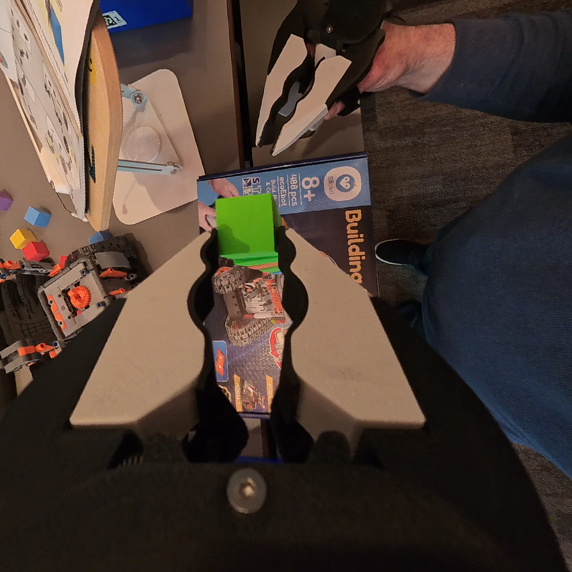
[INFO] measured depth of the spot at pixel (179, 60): 48 centimeters.
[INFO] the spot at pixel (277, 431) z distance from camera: 43 centimeters.
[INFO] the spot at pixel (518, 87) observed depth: 37 centimeters.
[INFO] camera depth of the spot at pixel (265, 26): 46 centimeters.
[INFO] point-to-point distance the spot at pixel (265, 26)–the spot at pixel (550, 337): 52 centimeters.
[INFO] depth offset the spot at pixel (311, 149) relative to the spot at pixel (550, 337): 19 centimeters.
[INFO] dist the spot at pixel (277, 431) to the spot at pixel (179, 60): 58 centimeters.
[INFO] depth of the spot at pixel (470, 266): 35 centimeters.
